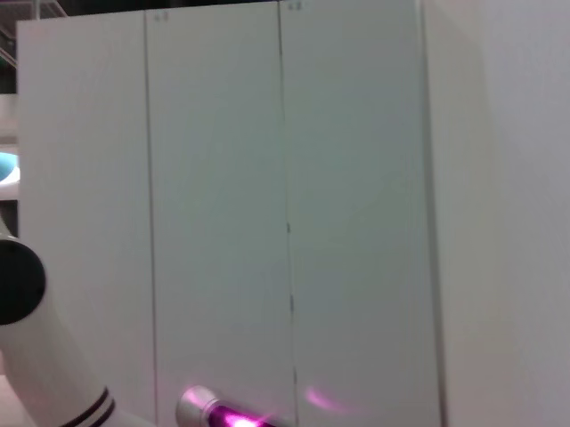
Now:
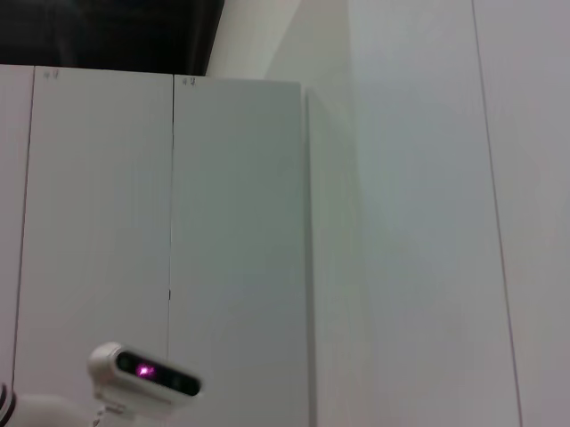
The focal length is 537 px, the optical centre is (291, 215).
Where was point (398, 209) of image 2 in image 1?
[537, 122]
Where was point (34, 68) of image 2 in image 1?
[145, 12]
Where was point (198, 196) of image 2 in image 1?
[311, 127]
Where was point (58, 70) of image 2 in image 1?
[167, 11]
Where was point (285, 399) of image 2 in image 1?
[413, 327]
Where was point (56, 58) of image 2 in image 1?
[165, 2]
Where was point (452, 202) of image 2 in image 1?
out of view
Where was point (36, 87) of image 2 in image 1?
[149, 35]
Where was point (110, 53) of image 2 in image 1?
out of view
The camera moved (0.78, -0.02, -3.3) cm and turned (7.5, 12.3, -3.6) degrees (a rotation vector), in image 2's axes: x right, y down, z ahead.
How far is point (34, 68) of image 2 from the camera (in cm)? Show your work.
Same point in image 1: (145, 12)
Lens distortion: small
With the camera's turn undone = (145, 12) rotated by (-7.5, -12.3, 3.6) degrees = (33, 63)
Disparity in y = 63 - 68 = -5 px, too small to triangulate
Estimated depth ≈ 140.5 cm
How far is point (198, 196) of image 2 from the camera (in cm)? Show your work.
Same point in image 1: (311, 127)
Lens distortion: small
With the camera's turn undone = (311, 127) rotated by (-7.5, -12.3, 3.6) degrees = (198, 195)
Disparity in y = 195 - 196 = -1 px, too small to triangulate
Estimated depth ≈ 142.4 cm
